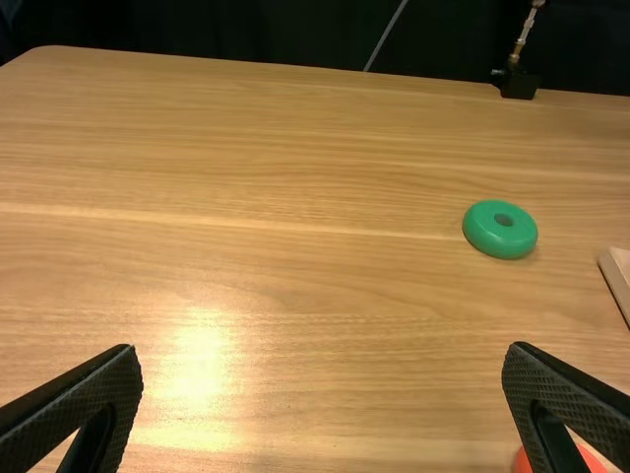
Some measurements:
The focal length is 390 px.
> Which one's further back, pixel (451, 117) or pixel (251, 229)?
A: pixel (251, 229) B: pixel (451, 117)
B
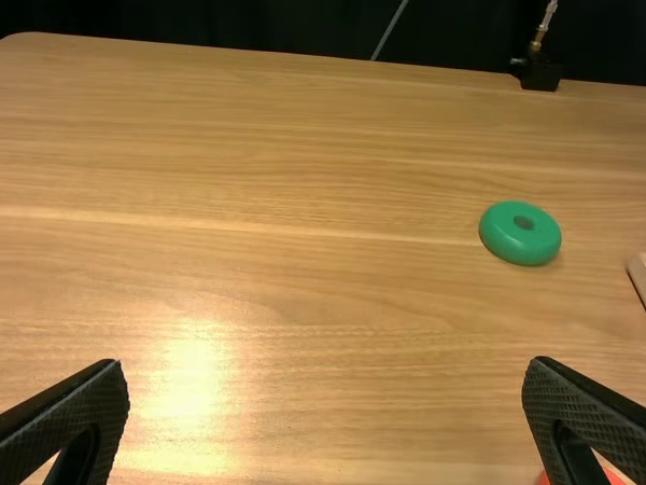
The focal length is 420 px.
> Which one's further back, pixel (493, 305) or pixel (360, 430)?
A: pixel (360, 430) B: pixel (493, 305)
B
